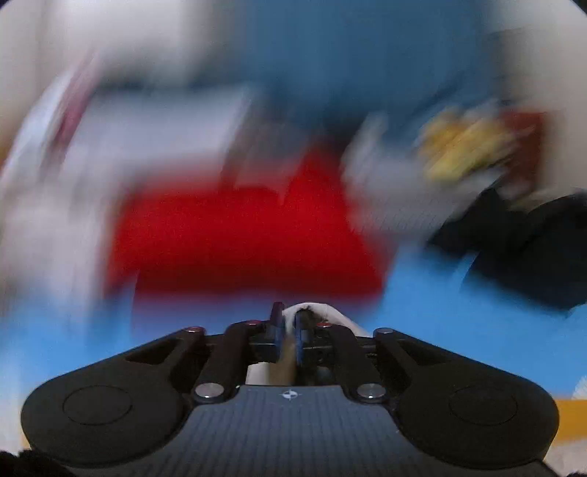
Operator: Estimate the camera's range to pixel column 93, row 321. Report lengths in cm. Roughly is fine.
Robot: about 58 centimetres
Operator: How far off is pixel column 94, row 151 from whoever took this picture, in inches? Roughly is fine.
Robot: about 21 inches
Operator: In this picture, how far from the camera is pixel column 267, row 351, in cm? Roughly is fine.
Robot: about 9 centimetres
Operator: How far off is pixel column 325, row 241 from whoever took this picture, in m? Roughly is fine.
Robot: about 0.50 metres
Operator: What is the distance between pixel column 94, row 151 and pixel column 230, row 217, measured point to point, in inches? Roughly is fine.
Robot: about 17 inches
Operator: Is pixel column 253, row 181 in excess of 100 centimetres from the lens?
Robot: no
